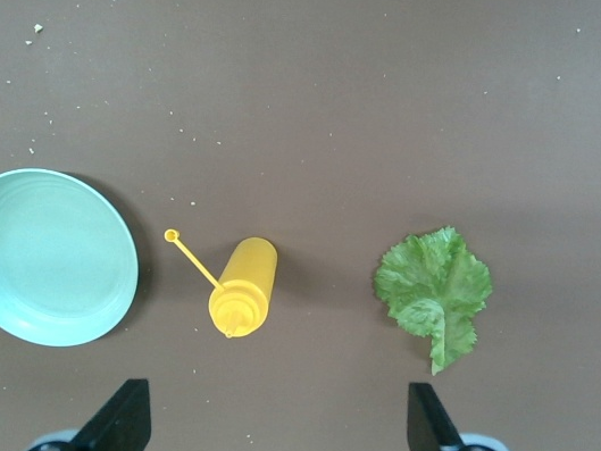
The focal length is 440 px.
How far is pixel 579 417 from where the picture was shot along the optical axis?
0.515 metres

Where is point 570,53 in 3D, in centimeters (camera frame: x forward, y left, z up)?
(42.9, -26.9, 17.1)

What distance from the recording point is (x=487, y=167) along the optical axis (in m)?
0.457

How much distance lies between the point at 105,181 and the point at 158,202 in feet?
0.201

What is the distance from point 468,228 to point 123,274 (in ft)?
1.255

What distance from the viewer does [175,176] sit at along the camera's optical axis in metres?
0.473

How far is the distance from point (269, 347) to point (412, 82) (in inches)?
13.03

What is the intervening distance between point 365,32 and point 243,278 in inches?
10.61

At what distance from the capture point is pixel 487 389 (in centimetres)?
51.3

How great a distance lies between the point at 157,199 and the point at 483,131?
0.352 m

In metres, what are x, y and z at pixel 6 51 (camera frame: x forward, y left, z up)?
(0.453, 0.299, 0.177)

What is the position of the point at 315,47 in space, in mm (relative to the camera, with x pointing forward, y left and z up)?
(438, -15, 177)

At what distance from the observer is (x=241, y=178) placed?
47.1cm

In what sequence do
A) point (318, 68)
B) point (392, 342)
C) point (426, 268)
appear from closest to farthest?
point (318, 68)
point (426, 268)
point (392, 342)

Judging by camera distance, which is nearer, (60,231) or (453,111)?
(453,111)

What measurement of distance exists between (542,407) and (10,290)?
2.095 ft

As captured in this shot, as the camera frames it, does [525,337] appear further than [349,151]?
Yes

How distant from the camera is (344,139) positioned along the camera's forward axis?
1.499 ft

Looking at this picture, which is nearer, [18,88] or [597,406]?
[18,88]

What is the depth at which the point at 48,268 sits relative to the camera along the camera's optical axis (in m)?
0.499

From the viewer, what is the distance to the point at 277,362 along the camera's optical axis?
51.7cm

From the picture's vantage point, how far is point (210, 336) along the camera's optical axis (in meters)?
0.514

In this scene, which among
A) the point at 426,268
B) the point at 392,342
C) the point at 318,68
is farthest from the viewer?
the point at 392,342
